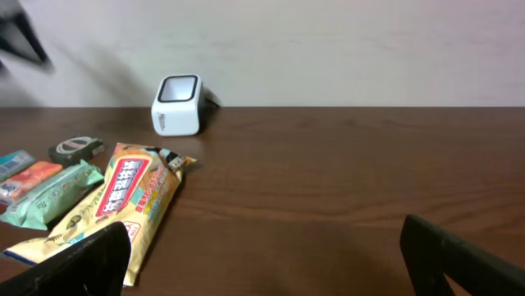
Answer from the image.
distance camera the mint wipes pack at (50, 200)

32.5 cm

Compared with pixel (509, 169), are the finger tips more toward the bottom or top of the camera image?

bottom

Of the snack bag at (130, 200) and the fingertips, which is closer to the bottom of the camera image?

the fingertips

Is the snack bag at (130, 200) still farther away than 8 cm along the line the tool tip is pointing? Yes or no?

yes

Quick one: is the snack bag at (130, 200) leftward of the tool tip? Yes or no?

yes

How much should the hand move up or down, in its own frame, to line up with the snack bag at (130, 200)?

down: 11.0 cm

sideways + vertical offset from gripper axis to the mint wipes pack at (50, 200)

left: 25.9 cm and down: 12.3 cm

